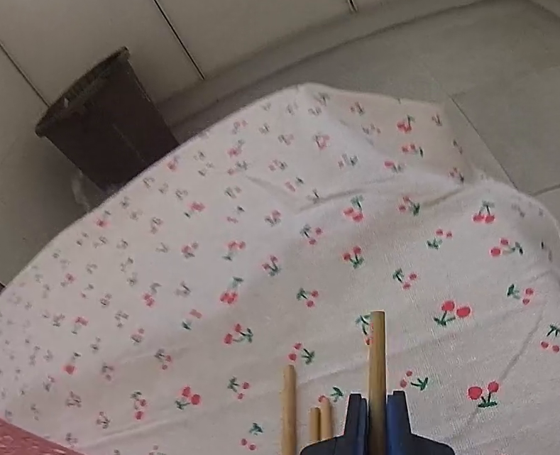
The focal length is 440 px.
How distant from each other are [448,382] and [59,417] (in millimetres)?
278

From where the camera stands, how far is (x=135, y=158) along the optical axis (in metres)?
0.909

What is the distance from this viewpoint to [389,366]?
19.1 cm

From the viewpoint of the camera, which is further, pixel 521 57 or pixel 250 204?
pixel 521 57

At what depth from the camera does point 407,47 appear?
93.5 cm

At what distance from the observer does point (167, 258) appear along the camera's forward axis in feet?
1.039

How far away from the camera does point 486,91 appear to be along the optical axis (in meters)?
0.712

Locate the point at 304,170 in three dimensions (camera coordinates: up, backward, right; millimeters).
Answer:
(40, -304, 16)

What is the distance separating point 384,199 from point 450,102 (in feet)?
1.889

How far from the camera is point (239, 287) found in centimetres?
25.7

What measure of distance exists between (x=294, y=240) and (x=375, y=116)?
159 millimetres

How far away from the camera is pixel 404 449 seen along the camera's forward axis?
0.086 meters

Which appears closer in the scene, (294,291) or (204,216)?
(294,291)

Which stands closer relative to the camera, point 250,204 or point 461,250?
point 461,250

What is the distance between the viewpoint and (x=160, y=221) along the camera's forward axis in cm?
35.8

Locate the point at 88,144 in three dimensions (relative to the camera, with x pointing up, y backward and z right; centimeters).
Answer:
(18.3, -84.7, -40.6)

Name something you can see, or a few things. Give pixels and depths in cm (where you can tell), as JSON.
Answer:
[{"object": "cloth", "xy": [279, 231], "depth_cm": 27.2}, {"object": "pale stick", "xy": [376, 358]}]

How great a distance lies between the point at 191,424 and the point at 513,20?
105.0 centimetres
